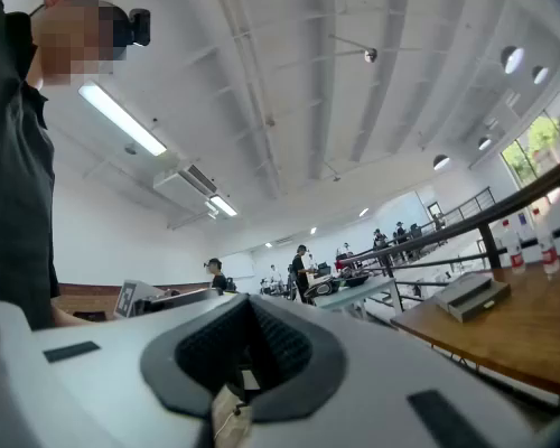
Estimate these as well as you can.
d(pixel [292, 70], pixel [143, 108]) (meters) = 2.41
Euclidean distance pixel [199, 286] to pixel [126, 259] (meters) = 2.54
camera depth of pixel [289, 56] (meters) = 1.90
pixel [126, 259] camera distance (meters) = 2.48
